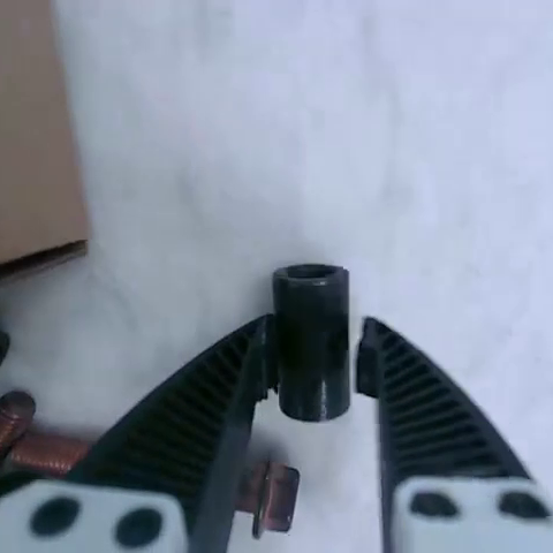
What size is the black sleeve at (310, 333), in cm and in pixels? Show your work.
True size ~ 3.7 cm
Endpoints: (310, 264), (312, 420)
Size in pixels = sqrt((312 - 310)**2 + (420 - 264)**2) = 156 px
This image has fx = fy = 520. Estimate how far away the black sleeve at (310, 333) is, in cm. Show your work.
Distance from the camera = focal length * true size / size in pixels = 520 * 3.7 / 156 = 12.3 cm
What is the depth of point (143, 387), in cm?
13.4
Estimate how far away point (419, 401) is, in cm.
9.9
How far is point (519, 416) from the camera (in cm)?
13.6
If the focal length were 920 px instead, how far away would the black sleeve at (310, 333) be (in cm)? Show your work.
Distance from the camera = focal length * true size / size in pixels = 920 * 3.7 / 156 = 21.8 cm
